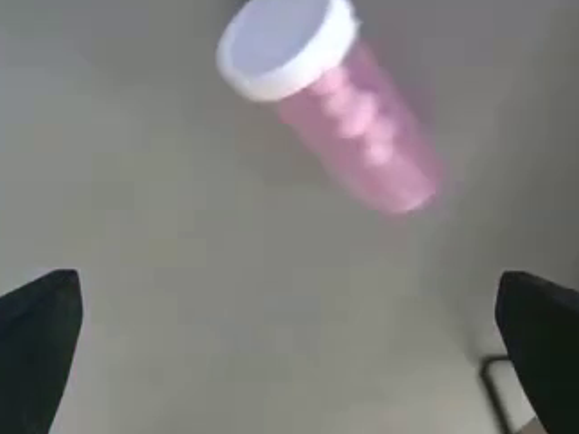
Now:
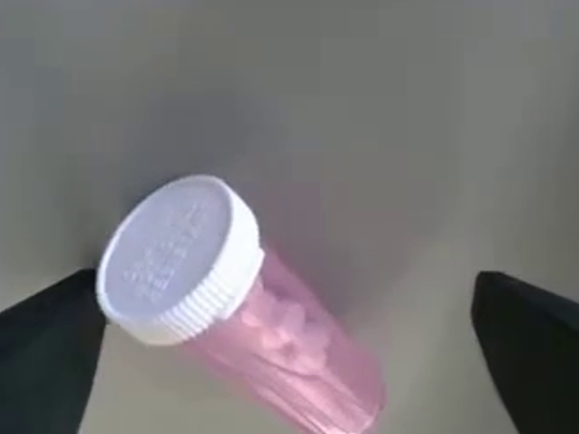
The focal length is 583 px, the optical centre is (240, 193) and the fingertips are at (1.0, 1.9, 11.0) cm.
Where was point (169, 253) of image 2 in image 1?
[279, 29]
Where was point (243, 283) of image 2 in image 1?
[332, 57]
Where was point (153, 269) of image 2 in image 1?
[267, 40]
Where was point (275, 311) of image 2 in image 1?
[354, 101]
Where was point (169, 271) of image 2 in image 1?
[277, 42]
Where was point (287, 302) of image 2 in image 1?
[366, 92]
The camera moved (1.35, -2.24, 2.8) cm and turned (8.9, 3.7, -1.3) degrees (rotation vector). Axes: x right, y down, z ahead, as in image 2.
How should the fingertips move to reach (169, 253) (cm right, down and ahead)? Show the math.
Match in image 1: (279, 29)
Lens distortion: small
Corrected for the turn = (279, 29) rotated by (-8.9, -3.7, 1.3) degrees = (243, 124)
Parallax in y = 124 - 253 = -129 px
Pixels from centre = 124 - 193 = -69 px
Depth = (focal length · move down - pixels from centre · move ahead) / parallax = (583 · (-2.24) - (-69) · 2.8) / (-129) = (-1305.92 - (-193.2)) / (-129) = -1112.72 / (-129) = 8.6 cm
Right of the camera = (x - centre x) · depth / focal length = (169 - 240) · 8.6 / 583 = -1.0 cm
Down from the camera = (y - centre y) · depth / focal length = (253 - 193) · 8.6 / 583 = 0.9 cm
Offset = (right, down, depth) - fingertips = (-1.0, 0.9, 8.6) - (1.0, 1.9, 11.0) = (-2.0, -1.0, -2.4) cm
Would the fingertips close on that exact spot? maybe
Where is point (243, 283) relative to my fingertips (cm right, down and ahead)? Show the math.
Match in image 1: (332, 57)
Lens distortion: small
Corrected for the turn = (332, 57) rotated by (-8.9, -3.7, 1.3) degrees = (294, 152)
Parallax in y = 152 - 283 = -131 px
Pixels from centre = 152 - 193 = -41 px
Depth = (focal length · move down - pixels from centre · move ahead) / parallax = (583 · (-2.24) - (-41) · 2.8) / (-131) = (-1305.92 - (-114.8)) / (-131) = -1191.12 / (-131) = 9.1 cm
Right of the camera = (x - centre x) · depth / focal length = (243 - 240) · 9.1 / 583 = 0.0 cm
Down from the camera = (y - centre y) · depth / focal length = (283 - 193) · 9.1 / 583 = 1.4 cm
Offset = (right, down, depth) - fingertips = (0.0, 1.4, 9.1) - (1.0, 1.9, 11.0) = (-1.0, -0.5, -1.9) cm
Would the fingertips close on that exact spot? maybe
